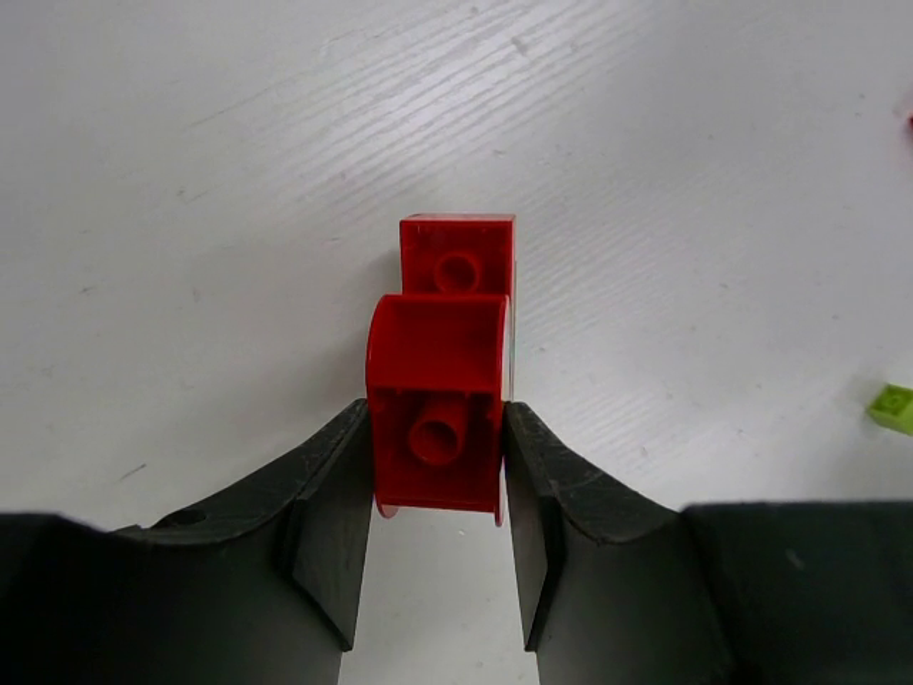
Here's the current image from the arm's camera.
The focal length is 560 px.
If you average the pixel positions of the red block near column 435, row 346 and the green brick near column 892, row 407, is the result to the left or right of the green brick near column 892, row 407? Answer: Left
If a lamp at the camera lit two equally pale objects, which would get more light, the red block near column 435, row 346 or the green brick near column 892, row 407? Answer: The red block
Moving rightward in the image from the green brick near column 892, row 407, is the gripper heading away from or toward the red block near column 435, row 346? Answer: Away from
